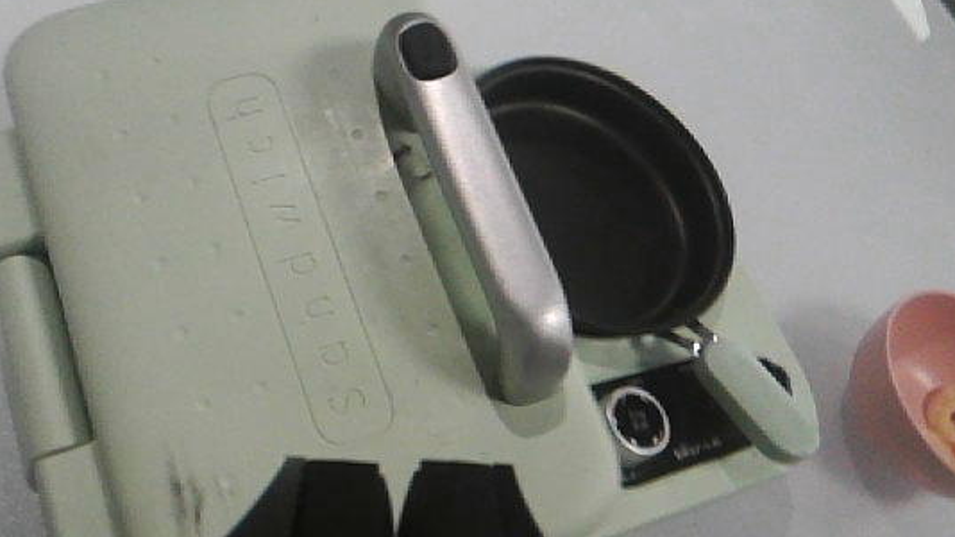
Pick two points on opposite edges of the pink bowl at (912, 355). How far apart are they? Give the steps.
Real size ≈ 10.7 cm
Edges: (910, 298), (910, 475)
Size in the image = 475 − 298 = 177 px
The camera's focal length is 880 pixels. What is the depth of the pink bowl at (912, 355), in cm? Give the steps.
Depth = focal length × real size ÷ size in the image = 880 × 10.7 ÷ 177 = 53.2 cm
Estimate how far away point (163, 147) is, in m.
0.329
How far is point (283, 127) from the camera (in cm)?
34.2
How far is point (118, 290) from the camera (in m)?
0.308
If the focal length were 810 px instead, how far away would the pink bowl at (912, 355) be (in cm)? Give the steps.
Depth = focal length × real size ÷ size in the image = 810 × 10.7 ÷ 177 = 49.0 cm
